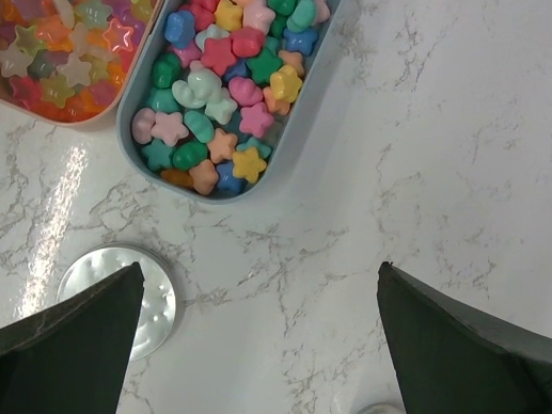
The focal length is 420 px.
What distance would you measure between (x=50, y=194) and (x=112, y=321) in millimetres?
211

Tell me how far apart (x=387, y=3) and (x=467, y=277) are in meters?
0.22

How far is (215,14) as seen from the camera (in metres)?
0.28

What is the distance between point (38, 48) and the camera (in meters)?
0.27

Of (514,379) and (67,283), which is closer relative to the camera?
(514,379)

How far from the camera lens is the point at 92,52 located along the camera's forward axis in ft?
0.90

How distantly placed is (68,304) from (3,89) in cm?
22.2

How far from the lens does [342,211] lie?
0.32m

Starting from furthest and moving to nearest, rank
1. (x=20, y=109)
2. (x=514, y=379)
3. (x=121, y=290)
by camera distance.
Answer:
(x=20, y=109), (x=121, y=290), (x=514, y=379)

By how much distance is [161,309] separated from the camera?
0.955 ft

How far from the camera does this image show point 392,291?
13.2cm

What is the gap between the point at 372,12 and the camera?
313mm

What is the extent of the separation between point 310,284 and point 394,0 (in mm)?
220

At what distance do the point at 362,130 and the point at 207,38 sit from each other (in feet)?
0.42

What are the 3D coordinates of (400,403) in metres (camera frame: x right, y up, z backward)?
(0.099, -0.156, -0.326)

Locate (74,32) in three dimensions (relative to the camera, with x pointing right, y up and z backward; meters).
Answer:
(-0.132, 0.114, -0.270)

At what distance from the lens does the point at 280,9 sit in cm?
27.5

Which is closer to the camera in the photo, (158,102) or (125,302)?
(125,302)

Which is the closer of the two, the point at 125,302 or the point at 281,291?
the point at 125,302

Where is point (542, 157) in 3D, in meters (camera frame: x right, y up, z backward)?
(0.209, 0.039, -0.332)

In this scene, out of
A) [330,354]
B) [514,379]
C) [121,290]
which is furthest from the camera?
[330,354]

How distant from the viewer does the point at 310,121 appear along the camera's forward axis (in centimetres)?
31.0
